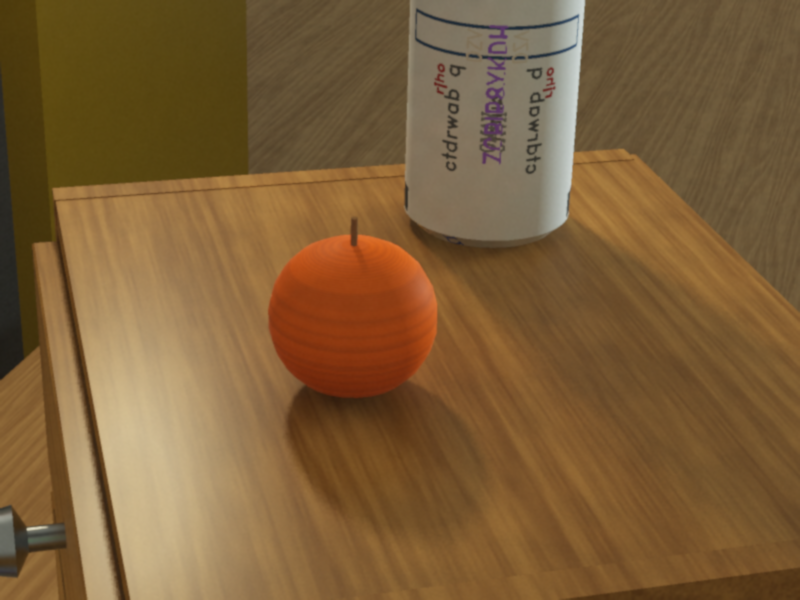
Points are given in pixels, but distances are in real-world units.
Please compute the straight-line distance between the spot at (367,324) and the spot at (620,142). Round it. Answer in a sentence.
Measured point to point, the spot at (367,324) and the spot at (620,142) are 332 cm apart.

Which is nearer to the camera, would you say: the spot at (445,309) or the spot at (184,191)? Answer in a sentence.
Between the spot at (445,309) and the spot at (184,191), the one more in the foreground is the spot at (445,309).

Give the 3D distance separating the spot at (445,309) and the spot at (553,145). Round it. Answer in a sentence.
From the spot at (445,309) to the spot at (553,145) it is 9 cm.

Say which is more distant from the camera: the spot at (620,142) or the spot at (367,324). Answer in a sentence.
Depth comparison of the spot at (620,142) and the spot at (367,324): the farther is the spot at (620,142).

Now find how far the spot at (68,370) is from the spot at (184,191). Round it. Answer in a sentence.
Going straight from the spot at (184,191) to the spot at (68,370) covers 15 cm.

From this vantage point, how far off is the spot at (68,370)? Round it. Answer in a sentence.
From the viewpoint of this photo, the spot at (68,370) is 65 cm away.

